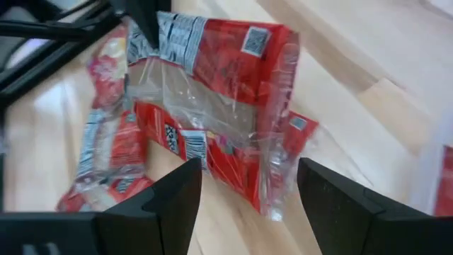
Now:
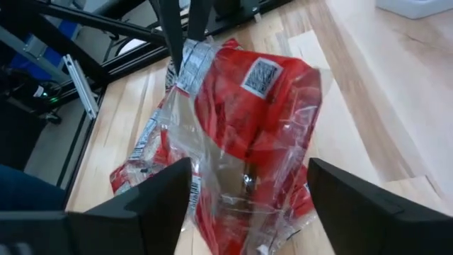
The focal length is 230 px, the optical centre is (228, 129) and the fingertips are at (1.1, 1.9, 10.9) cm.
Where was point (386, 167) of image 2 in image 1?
[354, 83]
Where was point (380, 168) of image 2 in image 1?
[349, 86]
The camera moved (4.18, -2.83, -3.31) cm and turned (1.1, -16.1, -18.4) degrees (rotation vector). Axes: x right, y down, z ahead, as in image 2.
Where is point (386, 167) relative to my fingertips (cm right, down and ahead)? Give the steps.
Same point in image 1: (354, 83)
Lens distortion: small
With the camera's turn undone = (354, 83) rotated by (-1.1, 16.1, 18.4) degrees = (465, 141)
Shift in x = 465 - 386 = 79 px
Pixels from centre = 465 - 228 = 237 px
Depth = (focal length * move right - pixels from centre * move ahead) / shift = (230 * 4.18 - 237 * (-3.31)) / 79 = (961.4 - (-784.47)) / 79 = 1745.87 / 79 = 22.1 cm
Right of the camera: about 15.4 cm
Down from the camera: about 3.7 cm
From the fingertips = (right, down, depth) - fingertips = (15.4, 3.7, 22.1) - (1.1, 1.9, 10.9) = (14.3, 1.8, 11.2) cm
Between the fingers? no
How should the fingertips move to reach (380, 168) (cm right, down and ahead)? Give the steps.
Same point in image 1: (349, 86)
Lens distortion: small
With the camera's turn undone = (349, 86) rotated by (-1.1, 16.1, 18.4) degrees = (457, 143)
Shift in x = 457 - 380 = 77 px
Pixels from centre = 457 - 228 = 229 px
Depth = (focal length * move right - pixels from centre * move ahead) / shift = (230 * 4.18 - 229 * (-3.31)) / 77 = (961.4 - (-757.99)) / 77 = 1719.39 / 77 = 22.3 cm
Right of the camera: about 14.9 cm
Down from the camera: about 3.8 cm
From the fingertips = (right, down, depth) - fingertips = (14.9, 3.8, 22.3) - (1.1, 1.9, 10.9) = (13.8, 1.9, 11.4) cm
Between the fingers? no
